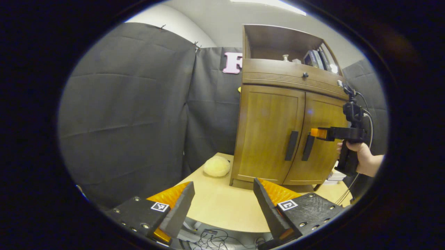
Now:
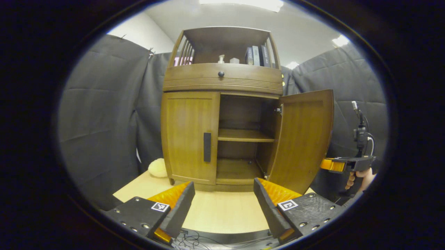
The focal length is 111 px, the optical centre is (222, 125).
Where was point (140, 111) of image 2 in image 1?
[191, 105]
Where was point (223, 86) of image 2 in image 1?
[308, 87]
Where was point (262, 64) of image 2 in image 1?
[325, 69]
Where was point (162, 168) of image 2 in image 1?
[223, 166]
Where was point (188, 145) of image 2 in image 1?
[269, 143]
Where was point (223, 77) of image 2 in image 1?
[306, 78]
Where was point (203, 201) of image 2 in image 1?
hidden
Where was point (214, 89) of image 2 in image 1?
[299, 88]
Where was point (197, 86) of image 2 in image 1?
[283, 83]
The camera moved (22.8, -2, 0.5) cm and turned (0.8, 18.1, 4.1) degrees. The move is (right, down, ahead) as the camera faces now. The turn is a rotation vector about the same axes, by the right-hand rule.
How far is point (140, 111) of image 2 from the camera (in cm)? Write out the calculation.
Match in image 1: (191, 105)
Lens distortion: too large to triangulate
Depth by eye ≈ 99.2 cm
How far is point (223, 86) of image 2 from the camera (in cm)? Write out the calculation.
Match in image 1: (308, 87)
Lens distortion: too large to triangulate
Depth by eye ≈ 47.4 cm
